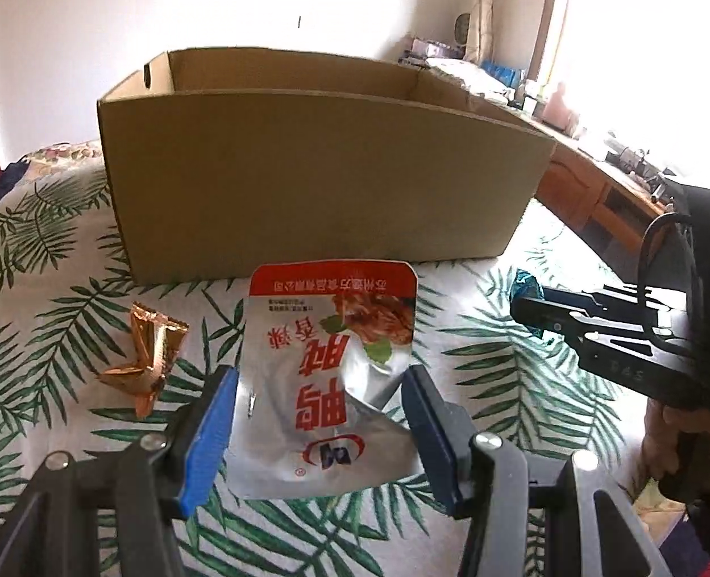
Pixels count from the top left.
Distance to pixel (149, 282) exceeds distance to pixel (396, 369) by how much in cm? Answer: The extra depth of pixel (149, 282) over pixel (396, 369) is 8 centimetres.
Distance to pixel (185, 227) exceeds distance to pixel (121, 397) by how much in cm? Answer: The extra depth of pixel (185, 227) over pixel (121, 397) is 4 centimetres.
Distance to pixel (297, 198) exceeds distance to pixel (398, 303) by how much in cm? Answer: The extra depth of pixel (297, 198) over pixel (398, 303) is 6 centimetres.
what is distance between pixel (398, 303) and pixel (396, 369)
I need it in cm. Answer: The straight-line distance between pixel (398, 303) and pixel (396, 369) is 2 centimetres.
